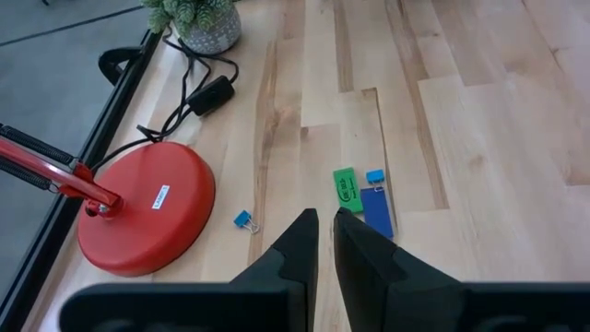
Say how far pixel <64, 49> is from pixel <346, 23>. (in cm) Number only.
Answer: 319.3
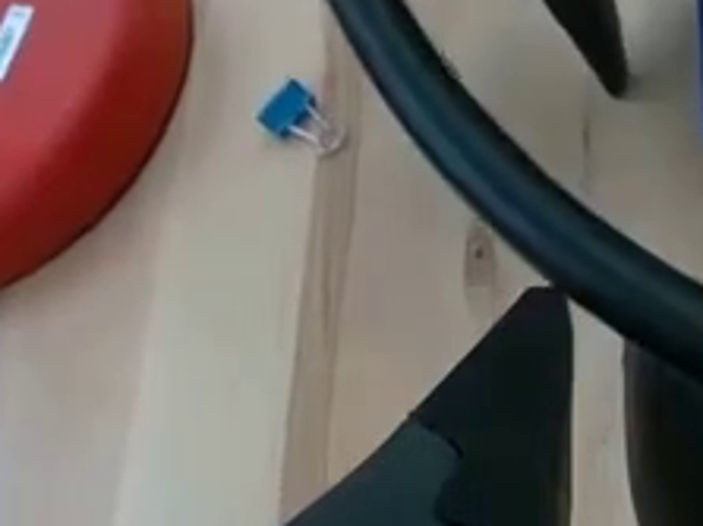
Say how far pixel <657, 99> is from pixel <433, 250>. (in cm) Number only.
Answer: 6.9
